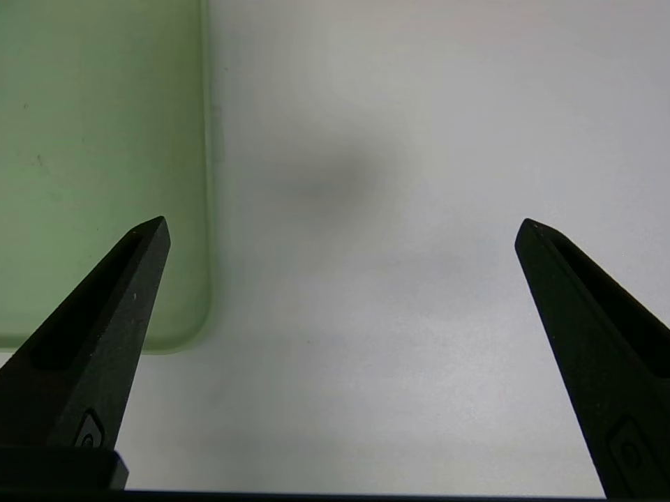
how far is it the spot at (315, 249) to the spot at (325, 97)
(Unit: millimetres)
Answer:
Looks like 87 millimetres.
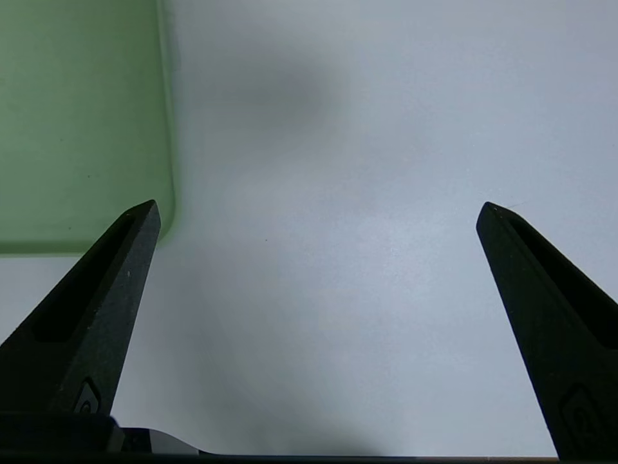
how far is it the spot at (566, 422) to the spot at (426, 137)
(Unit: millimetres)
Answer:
Looks like 200 millimetres.
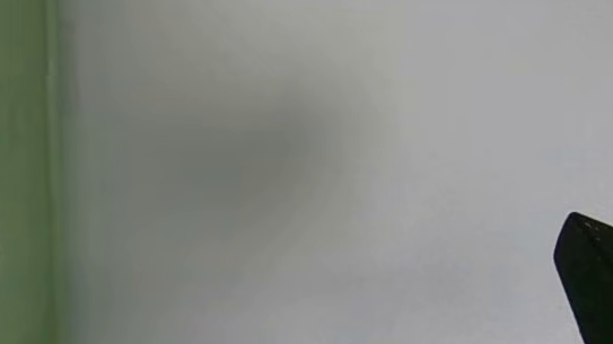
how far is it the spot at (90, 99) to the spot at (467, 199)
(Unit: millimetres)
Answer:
Looks like 137 millimetres.
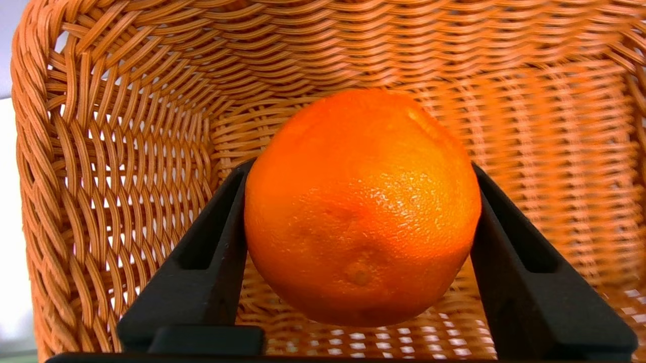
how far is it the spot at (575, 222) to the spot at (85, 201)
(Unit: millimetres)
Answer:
Looks like 235 millimetres.
